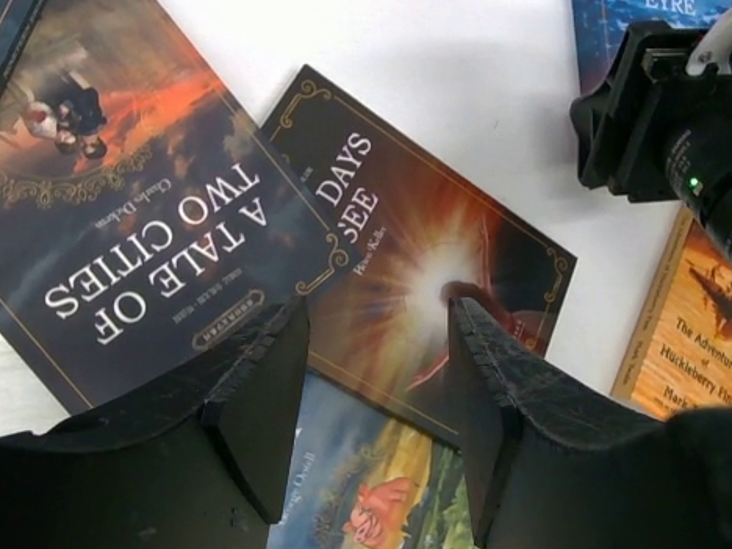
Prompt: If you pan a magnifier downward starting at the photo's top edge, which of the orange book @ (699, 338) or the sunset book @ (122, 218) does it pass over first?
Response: The sunset book

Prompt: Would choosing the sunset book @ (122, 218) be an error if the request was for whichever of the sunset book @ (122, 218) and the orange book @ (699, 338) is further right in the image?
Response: Yes

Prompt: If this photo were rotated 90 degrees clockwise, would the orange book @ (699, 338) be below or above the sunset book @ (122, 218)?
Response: Below

